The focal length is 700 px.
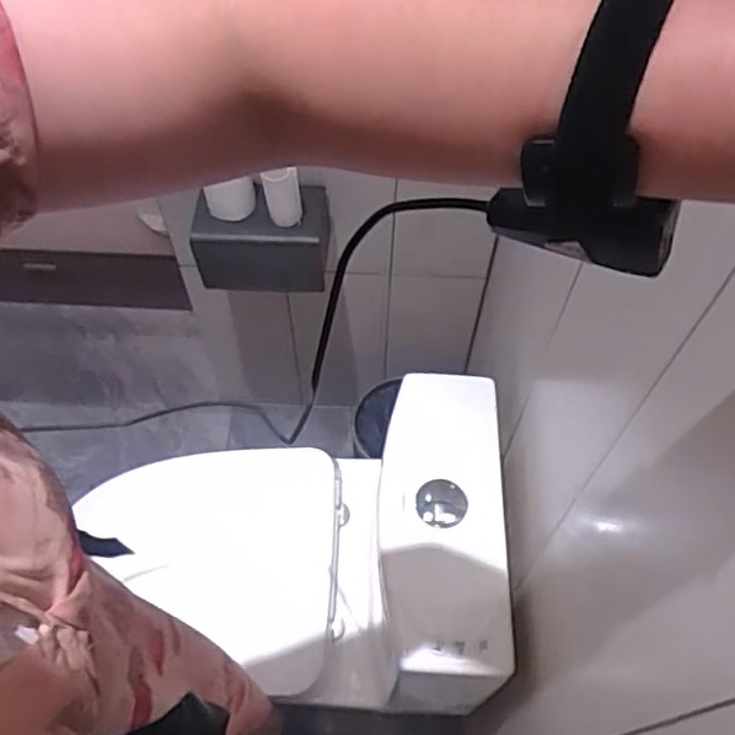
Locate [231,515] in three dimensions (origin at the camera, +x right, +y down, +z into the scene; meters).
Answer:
(-0.214, 0.233, 1.104)

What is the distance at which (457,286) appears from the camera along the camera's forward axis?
1262mm

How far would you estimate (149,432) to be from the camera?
163.0cm

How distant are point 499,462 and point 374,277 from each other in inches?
19.88

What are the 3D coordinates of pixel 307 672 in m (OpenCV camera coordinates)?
(-0.081, 0.413, 0.948)

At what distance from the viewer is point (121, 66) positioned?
229 mm

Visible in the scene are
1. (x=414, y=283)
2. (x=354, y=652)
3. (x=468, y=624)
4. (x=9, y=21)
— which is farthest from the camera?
(x=414, y=283)

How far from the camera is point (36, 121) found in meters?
0.225

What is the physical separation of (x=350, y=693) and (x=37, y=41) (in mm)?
968

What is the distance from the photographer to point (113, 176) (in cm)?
24.6

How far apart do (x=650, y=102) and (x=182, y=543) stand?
1011 mm

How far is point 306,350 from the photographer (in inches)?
60.07

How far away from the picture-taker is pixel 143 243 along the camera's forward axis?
1.390m

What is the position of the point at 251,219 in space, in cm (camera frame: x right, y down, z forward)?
(-17.6, -22.4, 105.9)

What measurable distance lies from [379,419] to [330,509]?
34.1cm

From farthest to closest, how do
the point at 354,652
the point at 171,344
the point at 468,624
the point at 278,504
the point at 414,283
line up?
1. the point at 171,344
2. the point at 414,283
3. the point at 278,504
4. the point at 354,652
5. the point at 468,624

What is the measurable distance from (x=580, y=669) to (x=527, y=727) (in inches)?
3.86

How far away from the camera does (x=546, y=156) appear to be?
0.765 feet

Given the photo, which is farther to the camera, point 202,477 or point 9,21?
point 202,477

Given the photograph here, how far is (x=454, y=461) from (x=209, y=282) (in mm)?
515

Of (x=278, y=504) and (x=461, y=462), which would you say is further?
(x=278, y=504)

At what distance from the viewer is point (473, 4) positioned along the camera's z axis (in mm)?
220

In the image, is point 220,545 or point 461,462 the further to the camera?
point 220,545
